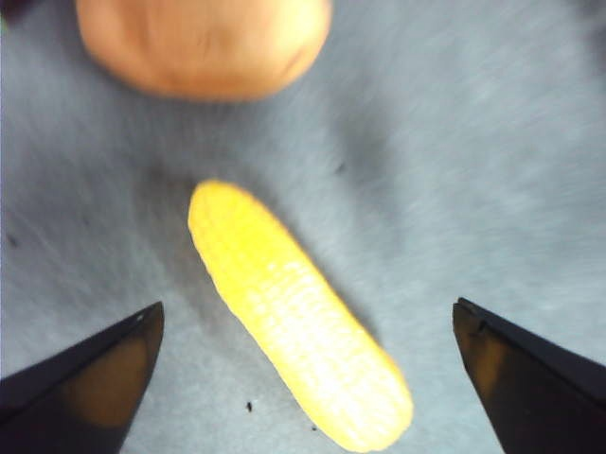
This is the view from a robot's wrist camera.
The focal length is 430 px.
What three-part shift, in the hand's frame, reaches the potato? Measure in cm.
3.8 cm left, 8.0 cm up and 5.3 cm forward
